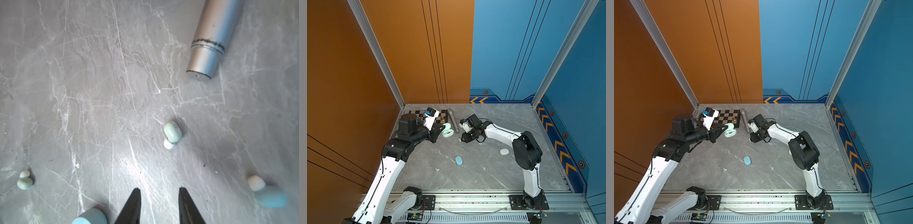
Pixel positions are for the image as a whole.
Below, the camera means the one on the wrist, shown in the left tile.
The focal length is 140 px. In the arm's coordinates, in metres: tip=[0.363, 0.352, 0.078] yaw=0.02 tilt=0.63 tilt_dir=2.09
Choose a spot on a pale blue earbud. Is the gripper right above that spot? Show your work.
Pale blue earbud: pixel (269, 195)
Spot straight below the gripper: (175, 169)
Error right in the image ≈ 0.082 m
Error up in the image ≈ -0.009 m
Image right, in the arm's axes = (cos(yaw), sin(yaw)) = (cos(0.02), sin(0.02)) = (1.000, 0.020)
Image up, in the arm's axes = (-sin(yaw), cos(yaw)) = (-0.020, 1.000)
Move = error right × image right + error up × image up = 0.082 × (1.000, 0.020) + (-0.009) × (-0.020, 1.000) = (0.082, -0.007) m
New position = tip + move = (0.363, 0.352) + (0.082, -0.007) = (0.445, 0.345) m
Distance to move = √(0.082² + (-0.007)²) = 0.082 m
Lined up (within 0.02 m)? 0.082 ≥ 0.02, so no
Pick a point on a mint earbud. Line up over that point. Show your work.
Mint earbud: pixel (172, 133)
Spot straight below the gripper: (175, 169)
Error right in the image ≈ 0.001 m
Error up in the image ≈ 0.038 m
Image right, in the arm's axes = (cos(yaw), sin(yaw)) = (cos(0.02), sin(0.02)) = (1.000, 0.020)
Image up, in the arm's axes = (-sin(yaw), cos(yaw)) = (-0.020, 1.000)
Move = error right × image right + error up × image up = 0.001 × (1.000, 0.020) + 0.038 × (-0.020, 1.000) = (0.000, 0.038) m
New position = tip + move = (0.363, 0.352) + (0.000, 0.038) = (0.363, 0.390) m
Distance to move = √(0.000² + 0.038²) = 0.038 m
Lined up before the move (within 0.02 m)? 0.038 ≥ 0.02, so no
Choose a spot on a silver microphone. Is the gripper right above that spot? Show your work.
Silver microphone: pixel (211, 41)
Spot straight below the gripper: (175, 169)
Error right in the image ≈ 0.039 m
Error up in the image ≈ 0.110 m
Image right, in the arm's axes = (cos(yaw), sin(yaw)) = (cos(0.02), sin(0.02)) = (1.000, 0.020)
Image up, in the arm's axes = (-sin(yaw), cos(yaw)) = (-0.020, 1.000)
Move = error right × image right + error up × image up = 0.039 × (1.000, 0.020) + 0.110 × (-0.020, 1.000) = (0.037, 0.111) m
New position = tip + move = (0.363, 0.352) + (0.037, 0.111) = (0.400, 0.463) m
Distance to move = √(0.037² + 0.111²) = 0.117 m
Lined up (within 0.02 m)? 0.117 ≥ 0.02, so no
